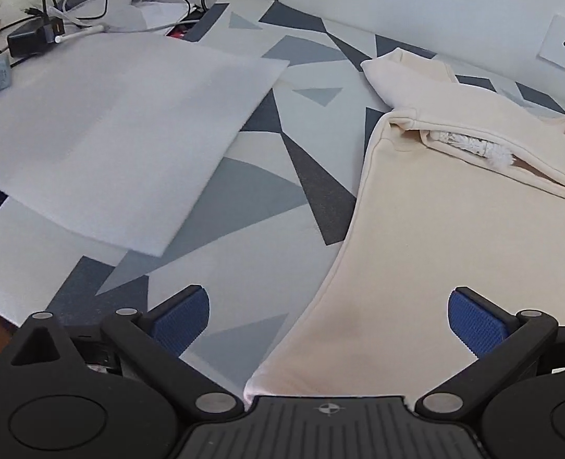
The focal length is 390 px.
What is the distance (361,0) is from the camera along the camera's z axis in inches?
21.43

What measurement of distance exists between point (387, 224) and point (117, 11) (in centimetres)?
51.0

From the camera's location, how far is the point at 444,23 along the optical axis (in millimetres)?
537

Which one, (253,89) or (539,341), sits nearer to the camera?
(539,341)

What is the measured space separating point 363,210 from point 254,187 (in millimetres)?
83

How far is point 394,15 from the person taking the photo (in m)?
0.551

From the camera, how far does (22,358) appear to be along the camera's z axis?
0.076 metres

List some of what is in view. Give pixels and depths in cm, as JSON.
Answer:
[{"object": "cream sweater", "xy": [493, 228], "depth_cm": 29.5}]

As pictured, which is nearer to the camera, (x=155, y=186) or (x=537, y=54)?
(x=155, y=186)

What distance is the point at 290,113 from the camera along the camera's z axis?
0.370m

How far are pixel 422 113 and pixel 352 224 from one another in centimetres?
15.0

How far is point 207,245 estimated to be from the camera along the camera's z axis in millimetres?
253

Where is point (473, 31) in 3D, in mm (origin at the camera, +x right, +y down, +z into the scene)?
(315, -332, 532)

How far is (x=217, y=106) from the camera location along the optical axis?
0.356 meters

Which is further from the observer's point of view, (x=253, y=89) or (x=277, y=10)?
(x=277, y=10)

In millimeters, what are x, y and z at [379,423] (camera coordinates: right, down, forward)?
(15, 33, 58)

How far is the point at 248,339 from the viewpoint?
0.212m

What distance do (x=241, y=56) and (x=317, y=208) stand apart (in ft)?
0.857
